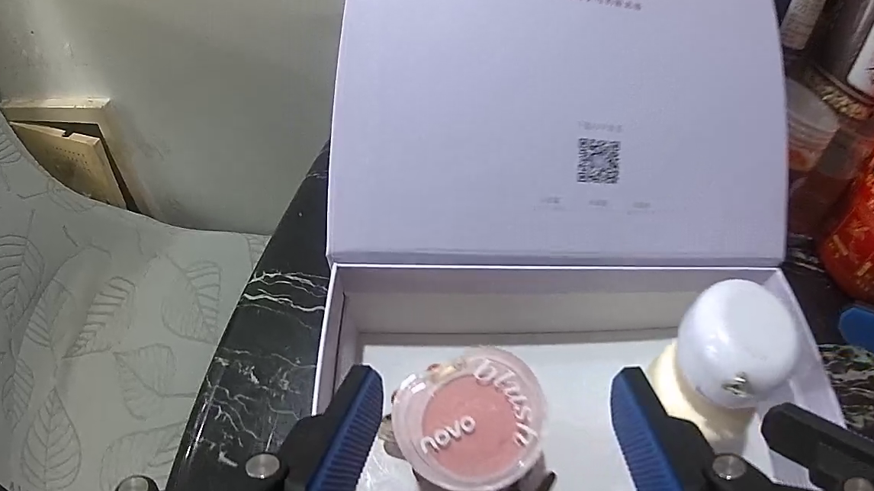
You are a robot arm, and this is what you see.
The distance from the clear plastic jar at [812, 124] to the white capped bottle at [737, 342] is 149 millimetres.
